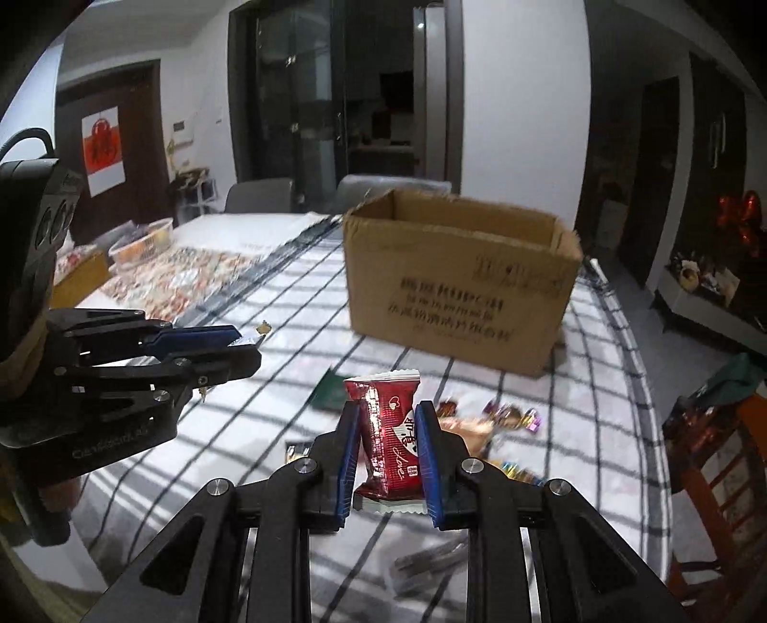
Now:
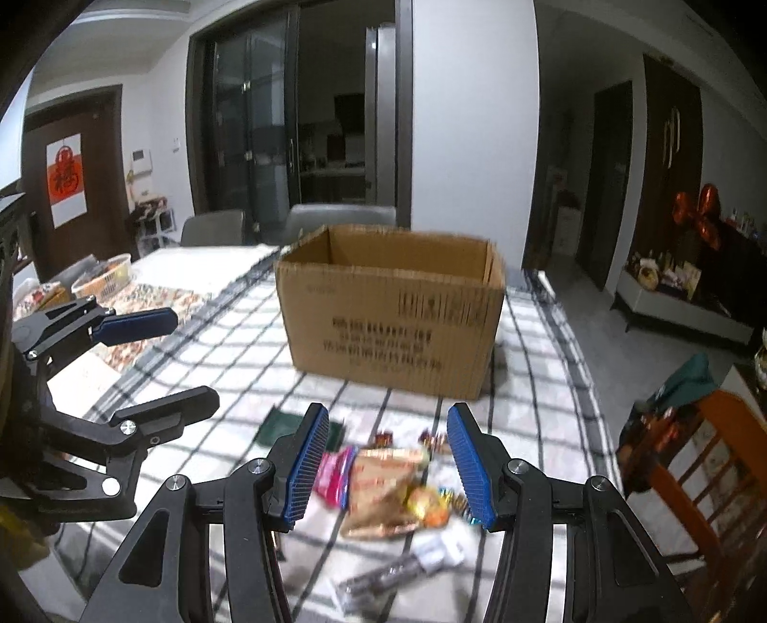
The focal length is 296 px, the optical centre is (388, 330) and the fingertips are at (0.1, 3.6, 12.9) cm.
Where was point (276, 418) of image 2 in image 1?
[331, 381]
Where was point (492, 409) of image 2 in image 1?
[552, 387]
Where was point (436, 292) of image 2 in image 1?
[515, 258]
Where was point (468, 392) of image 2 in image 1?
[533, 367]
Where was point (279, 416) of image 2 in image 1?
[334, 379]
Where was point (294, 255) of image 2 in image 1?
[362, 213]
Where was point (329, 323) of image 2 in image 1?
[398, 283]
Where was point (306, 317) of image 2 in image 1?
[373, 276]
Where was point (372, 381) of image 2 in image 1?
[434, 348]
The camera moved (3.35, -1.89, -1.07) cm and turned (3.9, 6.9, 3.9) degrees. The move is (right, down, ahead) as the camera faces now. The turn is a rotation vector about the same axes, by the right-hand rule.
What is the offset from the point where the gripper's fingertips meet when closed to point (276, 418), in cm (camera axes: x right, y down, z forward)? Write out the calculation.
In image 1: (331, 381)
Lens distortion: too large to triangulate
Estimated depth ≈ 29.7 cm
Right of the camera ≈ -12.1 cm
Down from the camera ≈ 9.6 cm
From the fingertips = (right, down, depth) - fingertips = (-12.1, 9.6, 29.7) - (0.1, 3.6, 12.9) = (-12.2, 6.0, 16.8) cm
Is that point where the fingertips would close? no
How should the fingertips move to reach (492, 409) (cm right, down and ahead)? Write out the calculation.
In image 1: (552, 387)
Lens distortion: too large to triangulate
Estimated depth ≈ 31.9 cm
Right of the camera ≈ 12.0 cm
Down from the camera ≈ 9.2 cm
From the fingertips = (right, down, depth) - fingertips = (12.0, 9.2, 31.9) - (0.1, 3.6, 12.9) = (11.9, 5.6, 19.0) cm
Is that point where the fingertips would close? no
